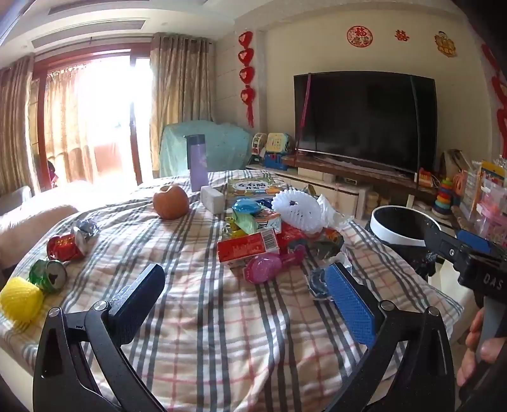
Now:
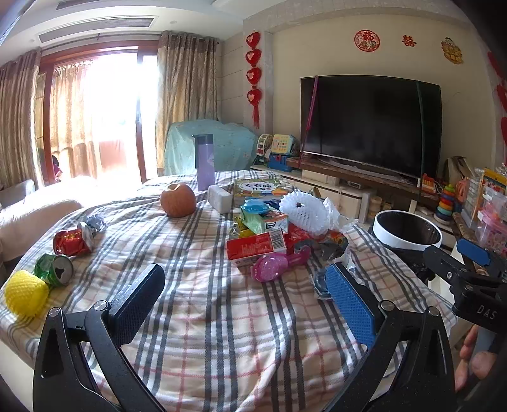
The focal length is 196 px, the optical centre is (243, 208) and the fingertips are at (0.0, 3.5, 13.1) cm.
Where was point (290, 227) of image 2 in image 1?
[283, 226]
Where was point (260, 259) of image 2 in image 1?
[253, 260]
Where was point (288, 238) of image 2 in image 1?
[281, 237]
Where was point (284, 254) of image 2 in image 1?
[277, 254]
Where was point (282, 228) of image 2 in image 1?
[274, 227]
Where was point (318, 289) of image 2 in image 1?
[313, 290]
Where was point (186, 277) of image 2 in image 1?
[178, 280]
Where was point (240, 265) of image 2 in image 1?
[233, 267]
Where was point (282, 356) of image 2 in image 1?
[276, 361]
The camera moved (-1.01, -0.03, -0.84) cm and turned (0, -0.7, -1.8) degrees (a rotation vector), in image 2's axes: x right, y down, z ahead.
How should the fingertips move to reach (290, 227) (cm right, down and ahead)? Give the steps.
Match in image 1: (283, 226)
Lens distortion: small
Corrected for the turn = (283, 226) rotated by (0, 0.7, 1.8) degrees = (285, 227)
Parallax in x = 285 - 290 = -5 px, too small to triangulate
Estimated depth ≈ 31.8 cm
Right of the camera = (x - centre x) · depth / focal length = (290 - 243) · 31.8 / 196 = 7.6 cm
Down from the camera = (y - centre y) · depth / focal length = (227 - 208) · 31.8 / 196 = 3.1 cm
From the fingertips = (right, down, depth) - fingertips = (7.6, 3.1, 31.8) - (0.0, 3.5, 13.1) = (7.6, -0.4, 18.7) cm
Would closing now pinch that exact spot? no
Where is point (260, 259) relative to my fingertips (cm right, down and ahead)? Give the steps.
Match in image 1: (253, 260)
Lens distortion: small
Corrected for the turn = (253, 260) rotated by (0, 0.7, 1.8) degrees = (254, 260)
Parallax in x = 254 - 260 = -6 px, too small to triangulate
Estimated depth ≈ 26.2 cm
Right of the camera ≈ 2.3 cm
Down from the camera ≈ 7.0 cm
From the fingertips = (right, down, depth) - fingertips = (2.3, 7.0, 26.2) - (0.0, 3.5, 13.1) = (2.3, 3.5, 13.1) cm
Would closing now pinch that exact spot? no
